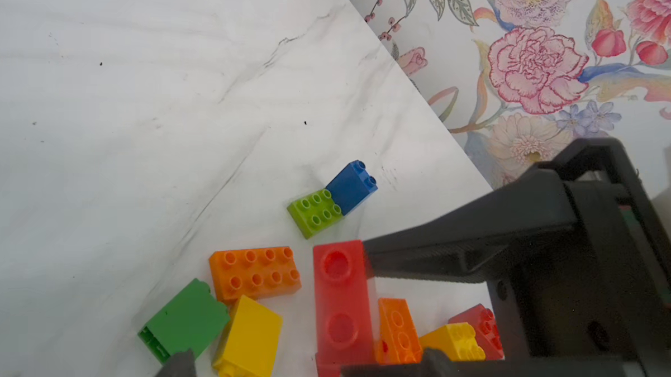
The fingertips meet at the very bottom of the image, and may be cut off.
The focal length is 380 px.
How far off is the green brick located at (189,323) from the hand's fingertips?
13.6 cm

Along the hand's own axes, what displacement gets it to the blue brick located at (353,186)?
Right 4.0 cm, down 8.3 cm and forward 22.8 cm

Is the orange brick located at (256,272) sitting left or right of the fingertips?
Left

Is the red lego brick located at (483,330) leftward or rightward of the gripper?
Right

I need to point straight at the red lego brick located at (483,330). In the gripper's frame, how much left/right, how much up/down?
Right 15.0 cm and down 17.9 cm

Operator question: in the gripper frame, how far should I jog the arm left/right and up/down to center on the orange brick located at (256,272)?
Left 3.6 cm and down 9.3 cm

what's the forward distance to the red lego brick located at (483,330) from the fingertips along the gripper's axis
16.3 cm

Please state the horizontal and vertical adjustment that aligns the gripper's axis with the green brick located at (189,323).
Left 6.7 cm and down 8.2 cm

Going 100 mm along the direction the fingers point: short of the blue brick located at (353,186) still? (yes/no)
Yes

